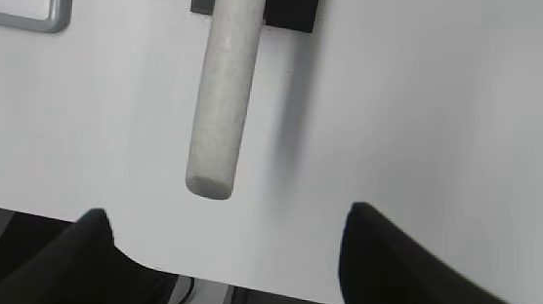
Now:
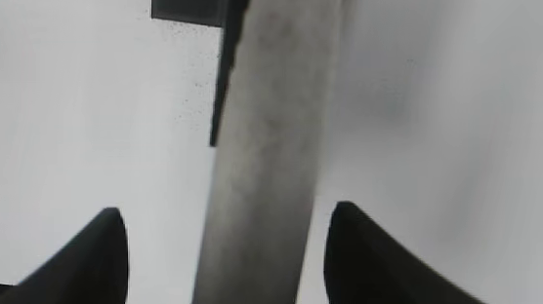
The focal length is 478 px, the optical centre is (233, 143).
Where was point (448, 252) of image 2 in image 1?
[407, 211]
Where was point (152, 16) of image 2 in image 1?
[191, 11]
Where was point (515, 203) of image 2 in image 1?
[455, 167]
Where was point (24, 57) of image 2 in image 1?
[104, 36]
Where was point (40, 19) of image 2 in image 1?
[118, 11]
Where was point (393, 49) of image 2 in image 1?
[353, 40]
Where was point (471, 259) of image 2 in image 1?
[426, 218]
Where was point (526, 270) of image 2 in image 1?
[474, 232]
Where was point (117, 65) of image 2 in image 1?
[164, 45]
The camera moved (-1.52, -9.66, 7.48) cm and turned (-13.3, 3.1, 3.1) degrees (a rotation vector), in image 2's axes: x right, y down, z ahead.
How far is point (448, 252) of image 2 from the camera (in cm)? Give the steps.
In image 1: (407, 211)
Lens distortion: small
Corrected for the turn = (407, 211) rotated by (13.3, -3.1, -3.1) degrees = (378, 91)
Shift in y = 91 - 252 = -161 px
Pixels from centre = 91 - 143 = -52 px
Depth = (focal length * move down - pixels from centre * move ahead) / shift = (478 * (-9.66) - (-52) * 7.48) / (-161) = (-4617.48 - (-388.96)) / (-161) = -4228.52 / (-161) = 26.3 cm
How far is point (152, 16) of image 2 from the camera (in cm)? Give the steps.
In image 1: (191, 11)
Lens distortion: small
Corrected for the turn = (191, 11) rotated by (13.3, -3.1, -3.1) degrees = (148, -117)
Shift in y = -117 - 16 = -133 px
Pixels from centre = -117 - 143 = -260 px
Depth = (focal length * move down - pixels from centre * move ahead) / shift = (478 * (-9.66) - (-260) * 7.48) / (-133) = (-4617.48 - (-1944.8)) / (-133) = -2672.68 / (-133) = 20.1 cm
